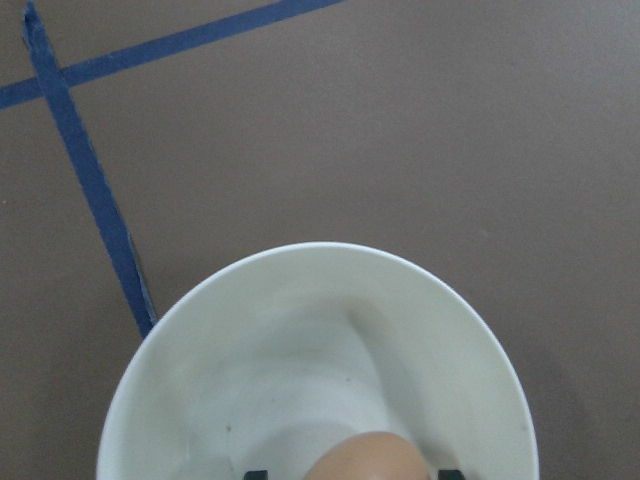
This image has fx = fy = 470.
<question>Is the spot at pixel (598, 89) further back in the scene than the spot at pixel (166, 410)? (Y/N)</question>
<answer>Y</answer>
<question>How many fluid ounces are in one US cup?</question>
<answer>8 fluid ounces</answer>
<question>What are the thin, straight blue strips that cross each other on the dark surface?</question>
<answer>Strips of tape</answer>
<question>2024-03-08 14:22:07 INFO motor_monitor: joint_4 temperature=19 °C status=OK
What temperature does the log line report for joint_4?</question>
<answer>19 °C</answer>
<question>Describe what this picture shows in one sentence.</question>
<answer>A white bowl with a rounded, orange-brown object in it sits on a dark grey-brown surface marked with blue tape, with two dark gripper tips at the bottom edge.</answer>
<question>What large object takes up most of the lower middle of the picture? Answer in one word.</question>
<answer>Bowl</answer>
